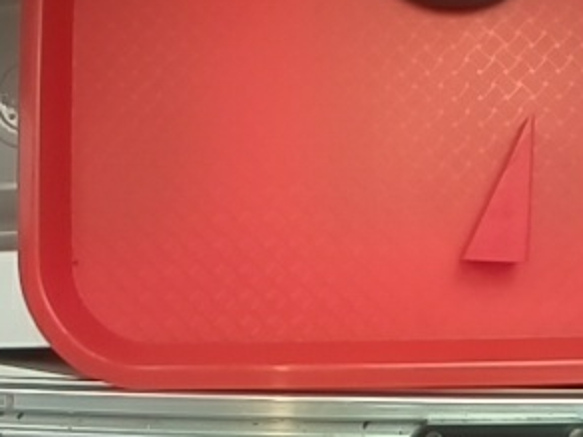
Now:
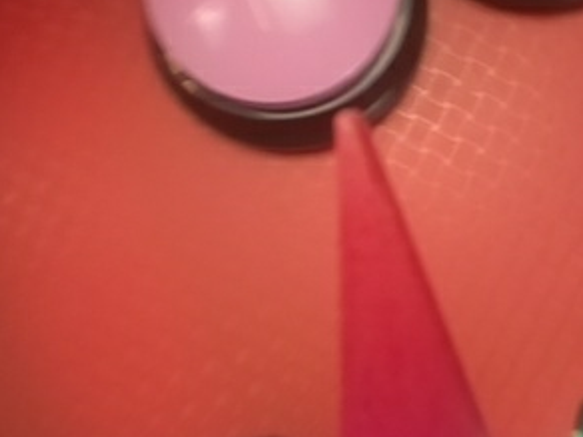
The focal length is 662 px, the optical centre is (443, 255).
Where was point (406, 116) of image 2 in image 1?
[512, 6]
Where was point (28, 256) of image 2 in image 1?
[225, 21]
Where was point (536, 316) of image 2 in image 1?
[561, 172]
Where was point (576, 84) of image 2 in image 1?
out of view
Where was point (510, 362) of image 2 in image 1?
[533, 198]
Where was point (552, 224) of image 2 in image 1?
out of view
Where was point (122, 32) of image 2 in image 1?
out of view
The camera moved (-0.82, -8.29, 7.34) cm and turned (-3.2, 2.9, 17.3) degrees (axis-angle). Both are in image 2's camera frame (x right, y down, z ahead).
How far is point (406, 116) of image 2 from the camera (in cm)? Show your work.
Match in image 1: (512, 6)
Lens distortion: small
With the camera's turn undone = (512, 6) rotated by (3.2, -2.9, -17.3) degrees = (396, -41)
Shift in y = -41 - 116 = -157 px
Pixels from centre = -41 - 255 = -296 px
Depth = (focal length * move down - pixels from centre * move ahead) / shift = (662 * (-8.29) - (-296) * 7.34) / (-157) = (-5487.98 - (-2172.64)) / (-157) = -3315.34 / (-157) = 21.1 cm
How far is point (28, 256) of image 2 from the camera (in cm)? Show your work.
Match in image 1: (225, 21)
Lens distortion: too large to triangulate
Depth by eye ~ 20.2 cm
